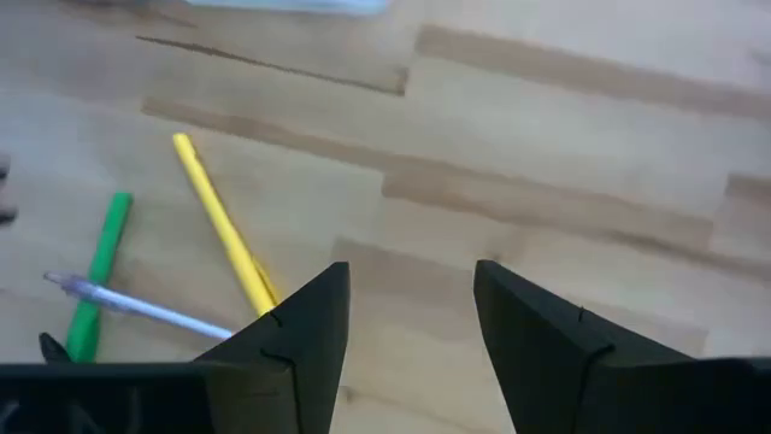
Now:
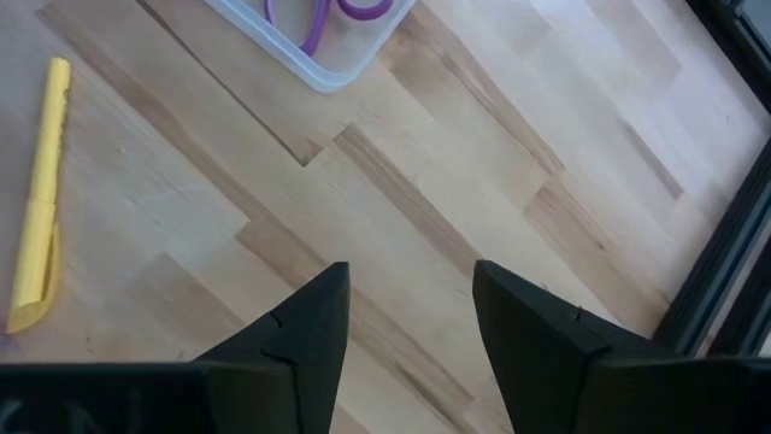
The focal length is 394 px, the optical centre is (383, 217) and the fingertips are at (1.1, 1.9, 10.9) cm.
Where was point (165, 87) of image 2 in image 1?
[253, 104]
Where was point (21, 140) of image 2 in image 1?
[195, 211]
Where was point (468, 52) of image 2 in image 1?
out of view
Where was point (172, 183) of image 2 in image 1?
[308, 179]
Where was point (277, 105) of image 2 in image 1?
[346, 54]
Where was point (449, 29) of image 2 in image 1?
out of view
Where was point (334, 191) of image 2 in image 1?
[443, 100]
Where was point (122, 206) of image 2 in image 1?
[286, 219]
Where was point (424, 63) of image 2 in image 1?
out of view
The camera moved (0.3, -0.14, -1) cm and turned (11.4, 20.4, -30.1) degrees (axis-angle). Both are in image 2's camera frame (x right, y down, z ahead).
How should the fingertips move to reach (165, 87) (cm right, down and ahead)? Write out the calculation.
Same point in image 1: (253, 104)
Lens distortion: small
With the camera's turn undone = (253, 104) rotated by (-11.4, -20.4, 30.1) degrees = (158, 78)
Parallax in y = 78 − 87 = -9 px, too small to triangulate
Estimated depth ≈ 22.3 cm
Right of the camera = (x − centre x) × depth / focal length = (165 − 383) × 22.3 / 394 = -12.3 cm
Down from the camera = (y − centre y) × depth / focal length = (87 − 217) × 22.3 / 394 = -7.4 cm
From the fingertips = (right, down, depth) − fingertips = (-12.3, -7.4, 22.3) − (1.1, 1.9, 10.9) = (-13.4, -9.3, 11.4) cm
Between the fingers? no
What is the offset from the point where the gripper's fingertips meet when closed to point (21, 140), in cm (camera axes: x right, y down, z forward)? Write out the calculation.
Same point in image 1: (195, 211)
Lens distortion: small, but the parallax is too slight for a reliable depth
Estimated depth ≈ 20.1 cm
Right of the camera ≈ -18.7 cm
Down from the camera ≈ -4.0 cm
From the fingertips = (right, down, depth) − fingertips = (-18.7, -4.0, 20.1) − (1.1, 1.9, 10.9) = (-19.8, -5.9, 9.2) cm
Between the fingers? no
